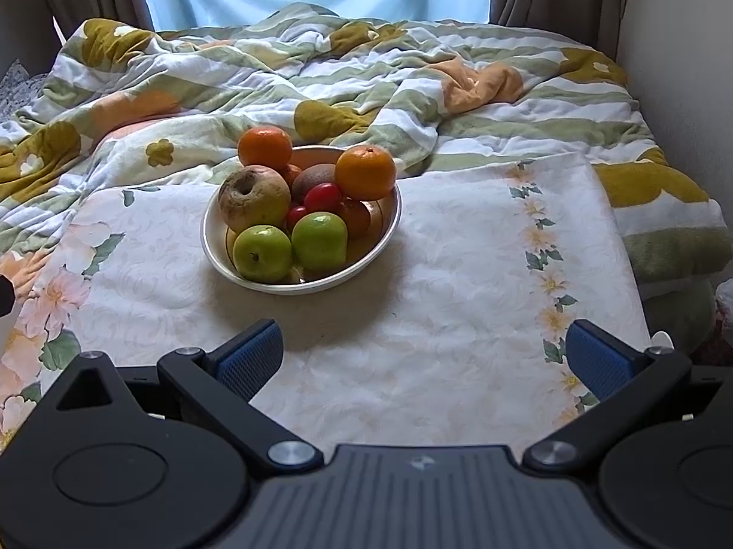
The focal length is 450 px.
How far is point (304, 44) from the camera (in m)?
1.12
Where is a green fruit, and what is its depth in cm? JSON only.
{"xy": [263, 248], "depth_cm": 35.3}
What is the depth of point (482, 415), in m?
0.31
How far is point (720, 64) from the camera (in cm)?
77.8
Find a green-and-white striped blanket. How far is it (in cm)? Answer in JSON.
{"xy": [313, 73], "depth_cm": 107.6}
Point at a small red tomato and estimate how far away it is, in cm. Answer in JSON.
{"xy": [323, 197], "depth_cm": 39.6}
